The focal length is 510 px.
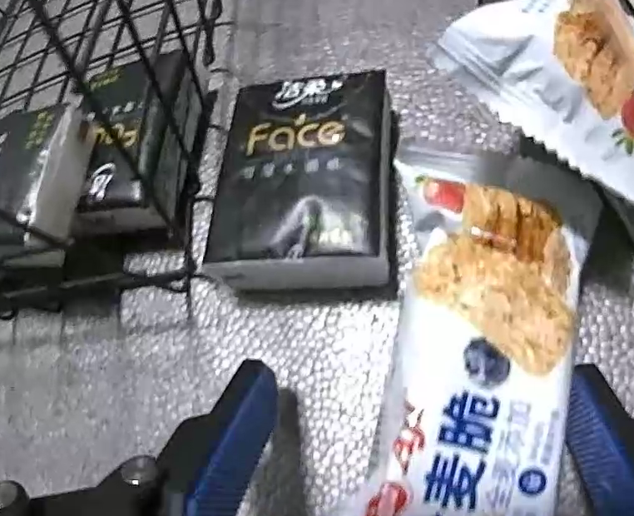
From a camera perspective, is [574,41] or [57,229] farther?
[57,229]

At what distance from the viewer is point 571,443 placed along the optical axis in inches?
3.90

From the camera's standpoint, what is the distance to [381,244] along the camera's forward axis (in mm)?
121

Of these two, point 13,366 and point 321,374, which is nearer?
point 321,374

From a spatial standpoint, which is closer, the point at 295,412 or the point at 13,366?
the point at 295,412

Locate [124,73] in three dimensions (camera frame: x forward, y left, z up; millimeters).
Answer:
(165, 71, 63)

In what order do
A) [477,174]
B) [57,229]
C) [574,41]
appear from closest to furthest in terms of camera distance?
[574,41]
[477,174]
[57,229]

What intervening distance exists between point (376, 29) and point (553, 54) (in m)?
0.10

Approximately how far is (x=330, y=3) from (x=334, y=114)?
0.265 ft

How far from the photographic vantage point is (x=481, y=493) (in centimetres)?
8.9

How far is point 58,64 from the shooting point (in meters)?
0.22

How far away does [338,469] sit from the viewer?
12.1 centimetres

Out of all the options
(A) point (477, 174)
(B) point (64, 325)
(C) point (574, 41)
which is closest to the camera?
(C) point (574, 41)

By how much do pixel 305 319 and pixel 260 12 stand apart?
13.3 cm

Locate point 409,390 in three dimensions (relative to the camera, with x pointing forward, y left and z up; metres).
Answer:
(0.099, -0.018, -0.027)

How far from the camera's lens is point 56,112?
0.451 feet

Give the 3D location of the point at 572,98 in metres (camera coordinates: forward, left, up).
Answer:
(0.091, -0.051, 0.033)

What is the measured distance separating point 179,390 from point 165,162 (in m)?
0.07

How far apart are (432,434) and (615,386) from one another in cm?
5.4

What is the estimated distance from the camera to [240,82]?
182 millimetres

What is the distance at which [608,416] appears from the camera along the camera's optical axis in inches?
3.31

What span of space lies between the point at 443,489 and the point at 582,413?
0.110ft

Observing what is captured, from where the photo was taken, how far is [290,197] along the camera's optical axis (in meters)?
0.13
